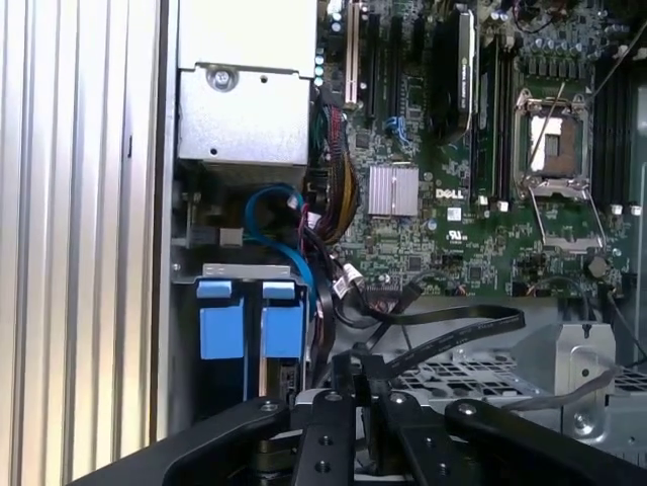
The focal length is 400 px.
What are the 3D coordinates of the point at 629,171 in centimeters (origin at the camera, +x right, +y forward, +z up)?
(29.0, 37.5, 7.2)

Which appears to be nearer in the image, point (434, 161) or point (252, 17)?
point (252, 17)

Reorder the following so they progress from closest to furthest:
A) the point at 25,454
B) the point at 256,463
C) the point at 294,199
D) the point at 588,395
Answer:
1. the point at 256,463
2. the point at 294,199
3. the point at 588,395
4. the point at 25,454

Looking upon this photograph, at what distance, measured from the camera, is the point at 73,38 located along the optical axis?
1.100 feet

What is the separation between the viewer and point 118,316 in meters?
0.34

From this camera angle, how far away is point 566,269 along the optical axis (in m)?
0.37

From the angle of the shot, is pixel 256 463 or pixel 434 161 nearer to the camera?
pixel 256 463

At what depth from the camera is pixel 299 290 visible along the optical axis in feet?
0.69

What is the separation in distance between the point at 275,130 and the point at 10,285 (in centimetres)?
28.5

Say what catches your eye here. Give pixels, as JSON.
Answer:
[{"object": "blue cable", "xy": [251, 215]}, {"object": "black flat cable", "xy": [457, 339]}]

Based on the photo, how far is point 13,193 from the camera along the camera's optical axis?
32.8 cm

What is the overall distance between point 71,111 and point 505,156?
0.38m

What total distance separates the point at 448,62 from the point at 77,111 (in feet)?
1.01

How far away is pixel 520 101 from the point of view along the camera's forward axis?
14.25 inches

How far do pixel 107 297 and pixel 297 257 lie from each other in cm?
19.3

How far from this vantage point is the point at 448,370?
1.123ft

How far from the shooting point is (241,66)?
0.19 m

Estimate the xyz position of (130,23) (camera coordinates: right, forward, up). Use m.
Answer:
(-0.167, 0.342, 0.193)
